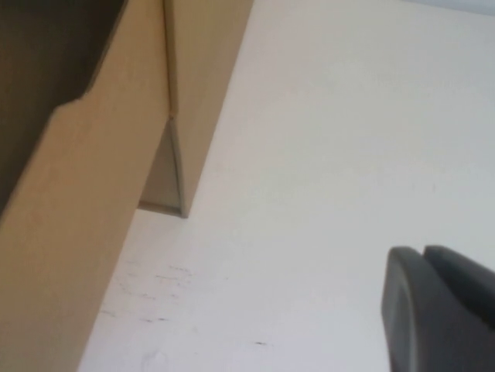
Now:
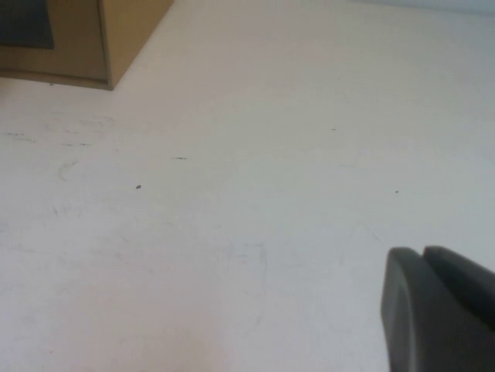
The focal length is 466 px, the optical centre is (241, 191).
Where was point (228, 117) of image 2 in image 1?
[308, 270]
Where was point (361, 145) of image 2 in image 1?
hidden
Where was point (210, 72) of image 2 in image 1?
[288, 179]
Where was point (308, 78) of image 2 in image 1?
[396, 193]
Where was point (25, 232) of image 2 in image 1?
out of view
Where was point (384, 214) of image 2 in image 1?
out of view
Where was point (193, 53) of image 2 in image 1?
[269, 139]
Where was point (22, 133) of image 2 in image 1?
[101, 299]
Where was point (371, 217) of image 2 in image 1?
out of view
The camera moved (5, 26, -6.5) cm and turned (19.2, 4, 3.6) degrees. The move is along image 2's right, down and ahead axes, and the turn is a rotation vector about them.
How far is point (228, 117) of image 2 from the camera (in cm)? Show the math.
In image 1: (308, 270)
Lens distortion: small
Corrected for the turn = (308, 270) rotated by (-19.2, -4, -3.6) degrees = (292, 442)
Parallax in y = 442 - 117 = 325 px
Pixels from centre = 442 - 191 = 251 px
Depth = (focal length * move down - pixels from centre * move ahead) / parallax = (466 * 26 - 251 * (-6.5)) / 325 = (12116 - (-1631.5)) / 325 = 13747.5 / 325 = 42.3 cm
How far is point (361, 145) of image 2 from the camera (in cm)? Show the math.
In image 1: hidden, so can't triangulate
Estimated depth: about 39.8 cm
